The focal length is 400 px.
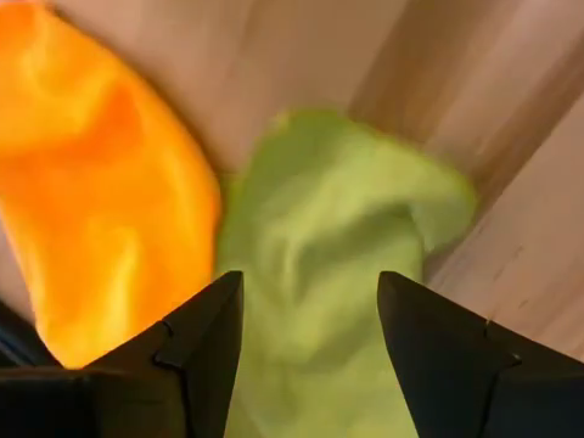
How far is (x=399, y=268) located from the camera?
0.706 feet

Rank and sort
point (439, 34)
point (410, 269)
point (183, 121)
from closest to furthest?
point (439, 34) → point (410, 269) → point (183, 121)

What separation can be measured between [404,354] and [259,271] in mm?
164

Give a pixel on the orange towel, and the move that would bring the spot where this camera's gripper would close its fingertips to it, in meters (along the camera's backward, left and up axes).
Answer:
[72, 183], offset (-0.156, 0.158, 0.045)

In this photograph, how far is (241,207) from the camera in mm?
242

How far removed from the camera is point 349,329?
0.755ft

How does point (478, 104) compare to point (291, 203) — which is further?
point (291, 203)

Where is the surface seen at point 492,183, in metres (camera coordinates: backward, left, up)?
(-0.197, -0.099, 0.018)

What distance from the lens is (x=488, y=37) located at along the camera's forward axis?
0.182 metres

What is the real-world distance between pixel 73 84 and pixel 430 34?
8.21 inches

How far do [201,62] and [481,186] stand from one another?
16.8 centimetres

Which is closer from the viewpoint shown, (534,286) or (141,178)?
(534,286)

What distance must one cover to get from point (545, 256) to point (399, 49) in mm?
126

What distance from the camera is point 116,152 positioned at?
253 mm

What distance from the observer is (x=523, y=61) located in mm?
180

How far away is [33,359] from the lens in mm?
320

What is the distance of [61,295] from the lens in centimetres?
27.7

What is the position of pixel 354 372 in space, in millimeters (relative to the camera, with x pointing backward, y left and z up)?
(-239, -38, -94)

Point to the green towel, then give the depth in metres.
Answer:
(329, 231), 0.215 metres
